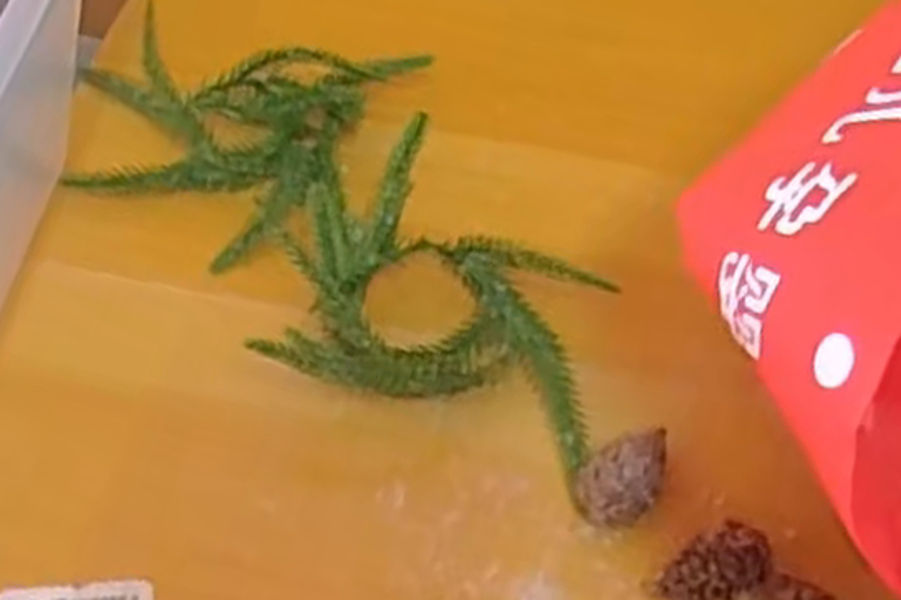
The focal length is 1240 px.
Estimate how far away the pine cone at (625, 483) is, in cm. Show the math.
Opposite edges: (621, 435), (621, 526)
Actual size ~ 2.9 cm
Size in the image = 526 - 435 = 91 px
Distance = focal length * actual size / size in the image = 1240 * 2.9 / 91 = 39.5 cm
